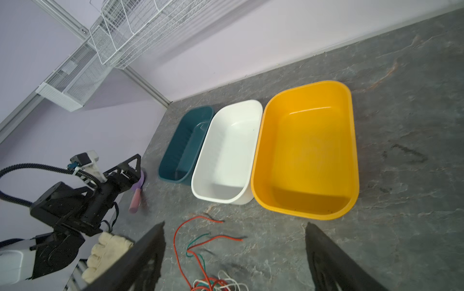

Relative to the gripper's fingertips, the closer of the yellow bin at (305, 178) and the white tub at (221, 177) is the yellow bin.
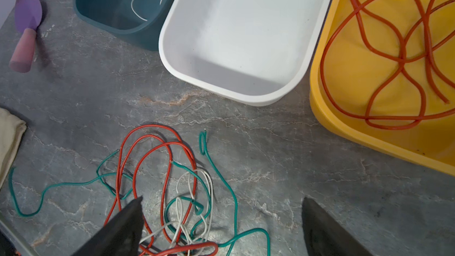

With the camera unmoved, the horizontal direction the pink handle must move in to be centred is right.
